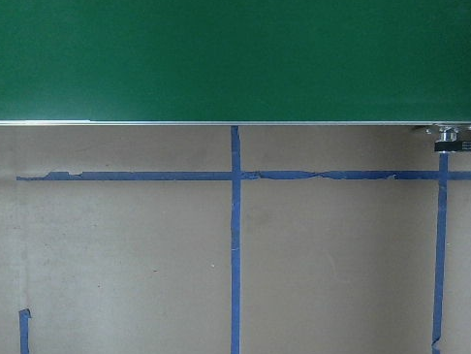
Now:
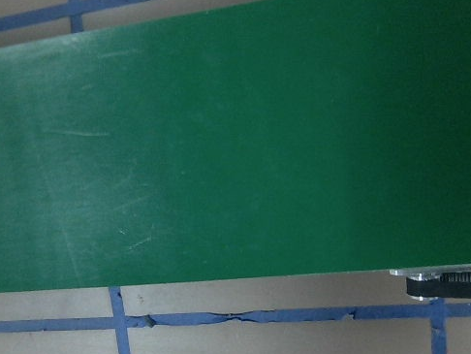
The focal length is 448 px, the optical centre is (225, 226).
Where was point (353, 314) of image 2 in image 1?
[394, 175]
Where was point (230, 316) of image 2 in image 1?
[315, 174]
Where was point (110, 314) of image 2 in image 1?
[230, 169]
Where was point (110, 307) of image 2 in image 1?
[231, 164]
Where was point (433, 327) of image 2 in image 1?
[440, 185]
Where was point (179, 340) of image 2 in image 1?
[278, 190]
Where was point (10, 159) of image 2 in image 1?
[215, 34]
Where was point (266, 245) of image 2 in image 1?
[374, 102]
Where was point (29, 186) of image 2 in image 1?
[226, 53]
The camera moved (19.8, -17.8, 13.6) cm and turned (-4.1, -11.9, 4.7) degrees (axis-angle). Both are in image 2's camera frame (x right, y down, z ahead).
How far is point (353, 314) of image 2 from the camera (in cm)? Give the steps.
Same point in image 1: (394, 175)
Lens distortion: small
Without the rotation = (394, 175) rotated by (4.1, 11.9, -4.7) degrees = (507, 115)
Shift in y = 115 − 314 = -199 px
Pixels from centre = 115 − 226 = -111 px
Depth = (focal length × move down − pixels from centre × move ahead) ÷ shift = (448 × (-17.8) − (-111) × 13.6) ÷ (-199) = (-7974.4 − (-1509.6)) ÷ (-199) = -6464.8 ÷ (-199) = 32.5 cm
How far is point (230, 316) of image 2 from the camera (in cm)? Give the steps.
Same point in image 1: (315, 174)
Lens distortion: small
Without the rotation = (315, 174) rotated by (4.1, 11.9, -4.7) degrees = (413, 125)
Shift in y = 125 − 316 = -191 px
Pixels from centre = 125 − 226 = -101 px
Depth = (focal length × move down − pixels from centre × move ahead) ÷ shift = (448 × (-17.8) − (-101) × 13.6) ÷ (-191) = (-7974.4 − (-1373.6)) ÷ (-191) = -6600.8 ÷ (-191) = 34.6 cm
